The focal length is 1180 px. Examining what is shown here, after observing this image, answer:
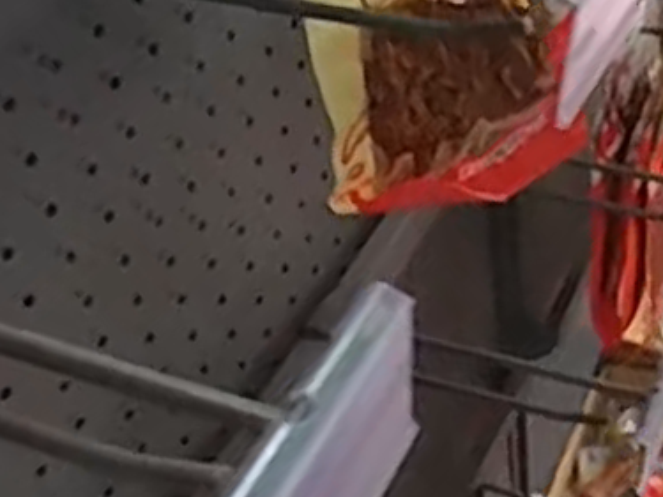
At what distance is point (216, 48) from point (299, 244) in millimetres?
152

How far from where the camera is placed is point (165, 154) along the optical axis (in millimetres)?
536

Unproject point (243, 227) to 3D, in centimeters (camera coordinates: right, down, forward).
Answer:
(-4.3, -1.1, 60.7)

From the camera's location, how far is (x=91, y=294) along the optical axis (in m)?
0.514

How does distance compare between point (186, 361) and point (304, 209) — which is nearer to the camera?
point (186, 361)

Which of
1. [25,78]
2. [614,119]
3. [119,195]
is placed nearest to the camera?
[25,78]

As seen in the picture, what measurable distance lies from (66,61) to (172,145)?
85mm

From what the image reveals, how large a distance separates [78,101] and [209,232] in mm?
121

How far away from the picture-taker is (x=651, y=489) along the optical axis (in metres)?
1.300

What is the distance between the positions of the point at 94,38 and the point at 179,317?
0.504 ft

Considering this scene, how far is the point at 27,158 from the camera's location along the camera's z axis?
46.0 centimetres

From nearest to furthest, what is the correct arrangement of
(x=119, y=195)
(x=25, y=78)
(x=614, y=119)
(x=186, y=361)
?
1. (x=25, y=78)
2. (x=119, y=195)
3. (x=186, y=361)
4. (x=614, y=119)

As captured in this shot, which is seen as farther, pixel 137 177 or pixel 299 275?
pixel 299 275

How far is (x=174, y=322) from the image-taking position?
1.876ft

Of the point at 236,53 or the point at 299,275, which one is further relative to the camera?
the point at 299,275

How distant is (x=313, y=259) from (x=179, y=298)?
126 mm

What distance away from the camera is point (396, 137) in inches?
23.25

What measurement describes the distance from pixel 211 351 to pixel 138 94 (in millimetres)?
152

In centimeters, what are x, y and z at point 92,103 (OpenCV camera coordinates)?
(-9.2, -5.8, 48.5)

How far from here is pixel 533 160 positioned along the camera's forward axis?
0.675 m

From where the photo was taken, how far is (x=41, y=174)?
0.470 m

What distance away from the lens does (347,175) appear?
585mm

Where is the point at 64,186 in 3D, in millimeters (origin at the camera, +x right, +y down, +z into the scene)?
(-102, -25, 483)
